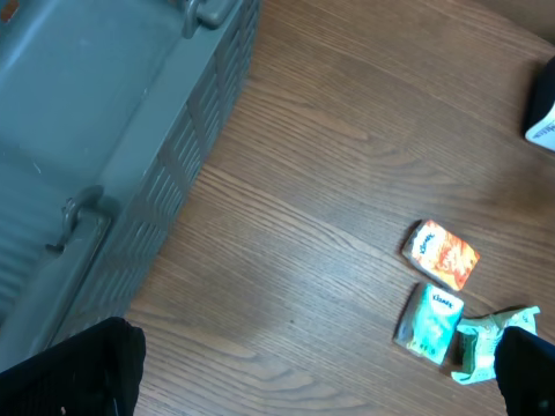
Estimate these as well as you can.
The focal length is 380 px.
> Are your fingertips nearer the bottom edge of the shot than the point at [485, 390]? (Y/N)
N.
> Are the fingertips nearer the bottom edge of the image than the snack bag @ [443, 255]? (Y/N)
Y.
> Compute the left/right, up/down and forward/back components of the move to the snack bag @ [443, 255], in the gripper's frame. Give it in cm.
The gripper should go 14.1 centimeters right, 16.0 centimeters down and 28.5 centimeters forward.
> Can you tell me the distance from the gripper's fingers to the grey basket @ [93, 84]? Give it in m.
Approximately 0.414 meters.
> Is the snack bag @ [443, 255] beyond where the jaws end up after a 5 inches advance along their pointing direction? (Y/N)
Y
